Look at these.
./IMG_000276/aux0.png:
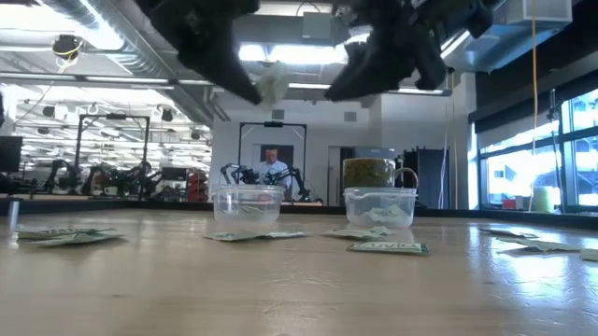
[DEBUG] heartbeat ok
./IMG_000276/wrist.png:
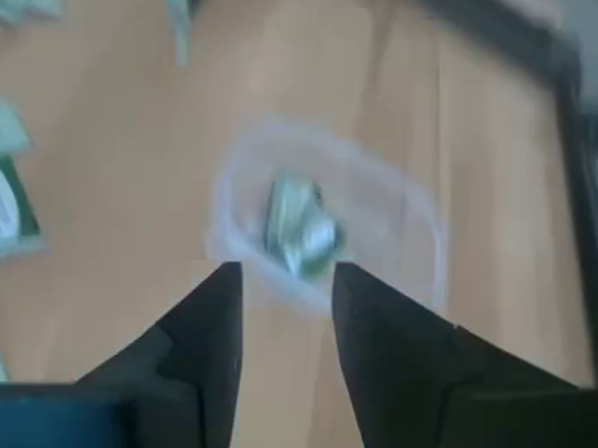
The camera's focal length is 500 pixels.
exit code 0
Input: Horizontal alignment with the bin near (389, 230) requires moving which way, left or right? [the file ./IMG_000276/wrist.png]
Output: Right.
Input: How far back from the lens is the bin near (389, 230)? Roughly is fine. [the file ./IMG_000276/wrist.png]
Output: Its depth is about 0.35 metres.
